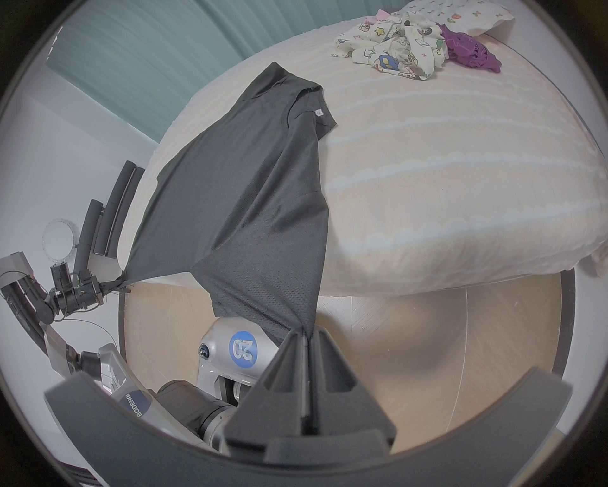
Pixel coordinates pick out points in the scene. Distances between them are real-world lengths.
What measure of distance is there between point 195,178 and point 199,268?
22.0 cm

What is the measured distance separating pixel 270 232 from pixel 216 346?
415mm

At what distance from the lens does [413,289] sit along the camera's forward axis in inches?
6.81

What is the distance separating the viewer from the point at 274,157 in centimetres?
22.3

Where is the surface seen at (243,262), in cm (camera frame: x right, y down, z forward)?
(-7.0, 2.2, 18.5)

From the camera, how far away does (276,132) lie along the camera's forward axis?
24.9 centimetres

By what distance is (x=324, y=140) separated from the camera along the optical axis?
0.210 meters

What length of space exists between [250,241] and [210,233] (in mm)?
92

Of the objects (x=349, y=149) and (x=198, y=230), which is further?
(x=198, y=230)

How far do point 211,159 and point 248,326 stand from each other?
1.339 feet

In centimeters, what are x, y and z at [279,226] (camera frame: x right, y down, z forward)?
(-2.7, -1.9, 18.2)

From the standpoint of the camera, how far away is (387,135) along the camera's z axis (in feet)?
0.573

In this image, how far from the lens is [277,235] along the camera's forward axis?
182 millimetres

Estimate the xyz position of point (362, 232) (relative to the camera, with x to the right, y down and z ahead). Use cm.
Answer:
(5.9, -1.1, 16.1)

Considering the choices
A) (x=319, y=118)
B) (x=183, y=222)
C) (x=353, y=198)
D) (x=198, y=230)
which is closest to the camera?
(x=353, y=198)

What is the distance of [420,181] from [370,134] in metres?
0.094

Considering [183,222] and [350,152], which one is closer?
[350,152]

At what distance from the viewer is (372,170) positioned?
0.560ft

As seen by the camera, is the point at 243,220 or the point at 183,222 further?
the point at 183,222

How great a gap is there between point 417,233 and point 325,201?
10.2 centimetres

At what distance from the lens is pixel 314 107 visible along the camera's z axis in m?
0.236

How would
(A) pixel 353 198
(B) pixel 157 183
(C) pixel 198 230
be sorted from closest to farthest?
(A) pixel 353 198, (C) pixel 198 230, (B) pixel 157 183

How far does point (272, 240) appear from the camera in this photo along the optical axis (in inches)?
7.16
